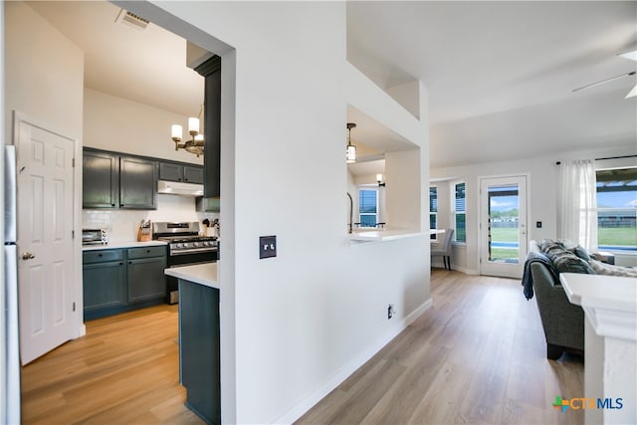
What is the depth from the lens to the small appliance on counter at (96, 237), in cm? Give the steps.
Opposite edges: (81, 237), (107, 236)
Physical span across the line of sight ≈ 34.7 cm
Span in pixels = √((107 - 81)² + (237 - 236)²) = 26 px
Focal length ≈ 290 px
Distance = focal length × physical span / span in pixels = 290 × 34.7 / 26 = 387.0 cm
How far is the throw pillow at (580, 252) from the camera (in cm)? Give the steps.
Opposite edges: (573, 247), (590, 259)
Physical span across the line of sight ≈ 26.3 cm
Span in pixels = √((590 - 573)² + (259 - 247)²) = 21 px
Distance = focal length × physical span / span in pixels = 290 × 26.3 / 21 = 363.2 cm
